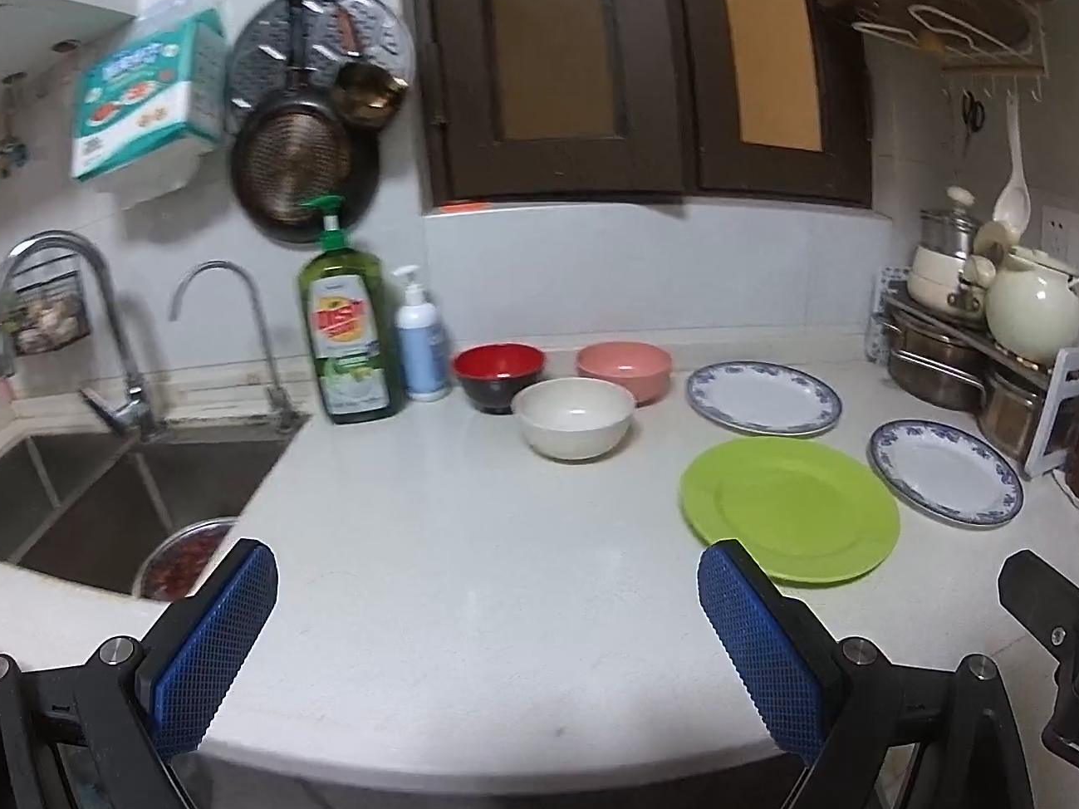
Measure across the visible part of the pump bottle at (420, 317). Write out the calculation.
Actual size ~ 18.2 cm
Opposite edges: (414, 267), (431, 401)
Size in the image = sqrt((431 - 414)**2 + (401 - 267)**2) = 135 px
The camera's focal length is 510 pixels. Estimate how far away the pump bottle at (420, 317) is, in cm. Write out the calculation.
Distance from the camera = focal length * actual size / size in the image = 510 * 18.2 / 135 = 68.8 cm
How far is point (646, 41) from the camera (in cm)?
50.1
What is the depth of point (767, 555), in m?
0.34
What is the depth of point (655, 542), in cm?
38.8
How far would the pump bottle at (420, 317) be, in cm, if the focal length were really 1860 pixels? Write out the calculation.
Distance from the camera = focal length * actual size / size in the image = 1860 * 18.2 / 135 = 250.8 cm
